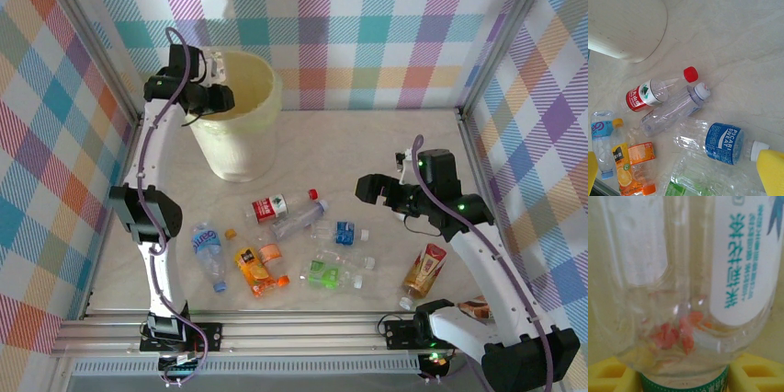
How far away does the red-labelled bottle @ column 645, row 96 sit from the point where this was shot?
~37.1 centimeters
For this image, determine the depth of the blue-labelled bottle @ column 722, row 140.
~25.2 centimeters
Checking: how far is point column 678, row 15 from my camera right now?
~44.2 centimeters
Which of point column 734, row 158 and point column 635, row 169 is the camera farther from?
point column 635, row 169
